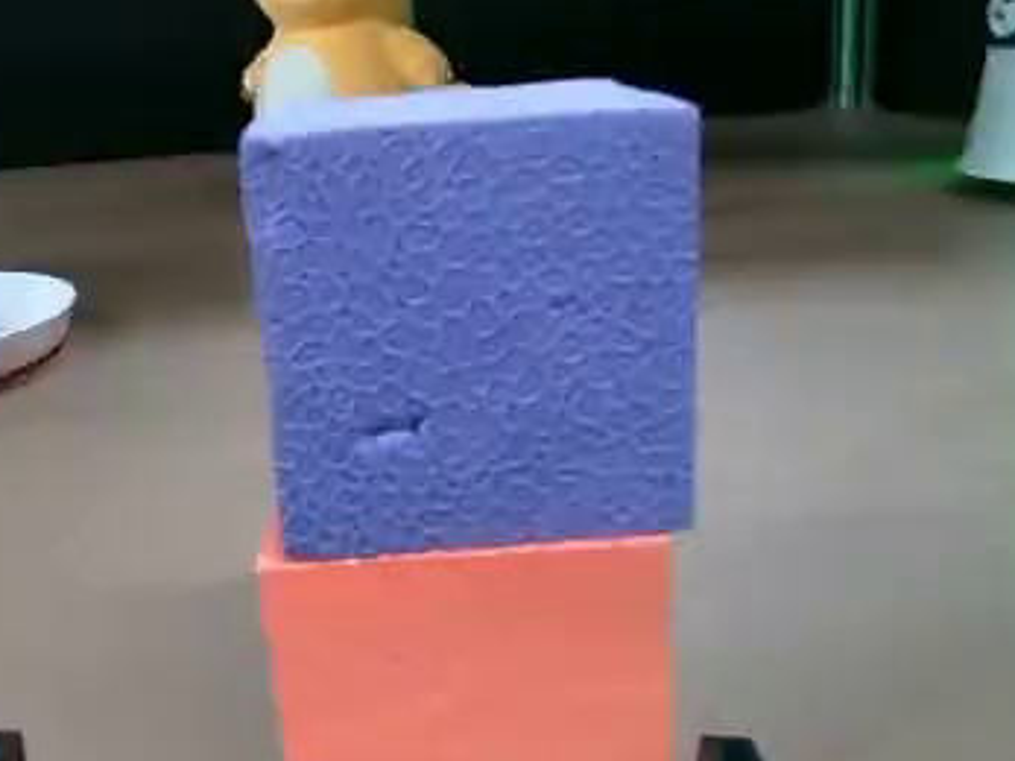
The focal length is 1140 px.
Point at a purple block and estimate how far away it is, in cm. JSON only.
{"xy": [472, 314], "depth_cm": 15.2}
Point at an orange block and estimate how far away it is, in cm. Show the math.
Location: (469, 718)
Opposite edges: (282, 721), (671, 721)
Size in the image = 671 - 282 = 389 px
True size ~ 5.9 cm
Depth = focal length * true size / size in the image = 1140 * 5.9 / 389 = 17.3 cm
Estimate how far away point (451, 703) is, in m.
0.170
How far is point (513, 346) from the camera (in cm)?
15.3
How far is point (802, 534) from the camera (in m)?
0.303
